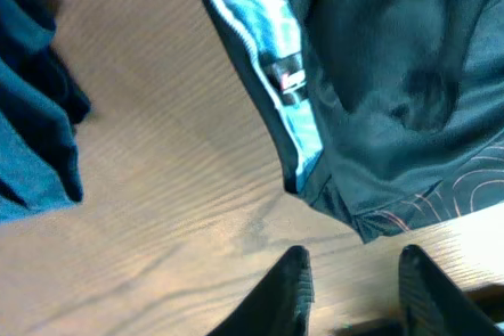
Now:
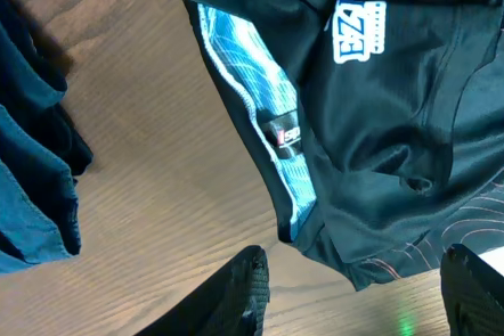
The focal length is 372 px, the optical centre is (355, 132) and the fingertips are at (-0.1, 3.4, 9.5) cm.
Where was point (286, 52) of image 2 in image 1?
out of view
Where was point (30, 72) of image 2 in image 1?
[15, 10]
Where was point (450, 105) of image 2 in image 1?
[462, 39]
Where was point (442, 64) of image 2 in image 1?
out of view
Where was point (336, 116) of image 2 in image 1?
[343, 56]
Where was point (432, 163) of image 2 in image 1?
[444, 109]
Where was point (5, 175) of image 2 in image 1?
out of view
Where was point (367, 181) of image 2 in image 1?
[376, 129]
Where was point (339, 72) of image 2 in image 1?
[345, 4]
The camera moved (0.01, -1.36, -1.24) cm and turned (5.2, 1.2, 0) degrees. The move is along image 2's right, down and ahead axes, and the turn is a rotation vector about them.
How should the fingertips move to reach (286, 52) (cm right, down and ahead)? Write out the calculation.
Same point in image 1: out of view, so can't triangulate
Estimated depth ≈ 19.5 cm
Right of the camera = (x − centre x) × depth ÷ focal length = (286 − 355) × 19.5 ÷ 372 = -3.6 cm
Down from the camera = (y − centre y) × depth ÷ focal length = (52 − 132) × 19.5 ÷ 372 = -4.2 cm
From the fingertips = (right, down, depth) − fingertips = (-3.6, -4.2, 19.5) − (-0.1, 3.4, 9.5) = (-3.5, -7.6, 10.0) cm
Between the fingers? no
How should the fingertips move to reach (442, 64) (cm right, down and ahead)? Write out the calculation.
Same point in image 1: out of view, so can't triangulate
Estimated depth ≈ 19.4 cm
Right of the camera = (x − centre x) × depth ÷ focal length = (442 − 355) × 19.4 ÷ 372 = 4.5 cm
Down from the camera = (y − centre y) × depth ÷ focal length = (64 − 132) × 19.4 ÷ 372 = -3.5 cm
From the fingertips = (right, down, depth) − fingertips = (4.5, -3.5, 19.4) − (-0.1, 3.4, 9.5) = (4.6, -6.9, 9.9) cm
Between the fingers? no
